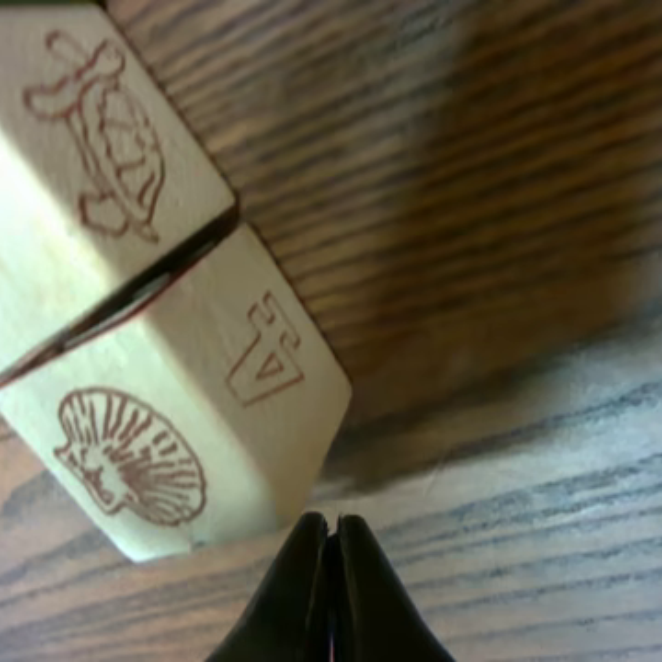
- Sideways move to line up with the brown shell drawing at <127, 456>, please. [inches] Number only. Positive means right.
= -1
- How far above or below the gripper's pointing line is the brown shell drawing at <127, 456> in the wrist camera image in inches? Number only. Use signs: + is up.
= 1
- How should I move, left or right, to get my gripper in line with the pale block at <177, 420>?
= left
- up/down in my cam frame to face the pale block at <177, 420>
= up
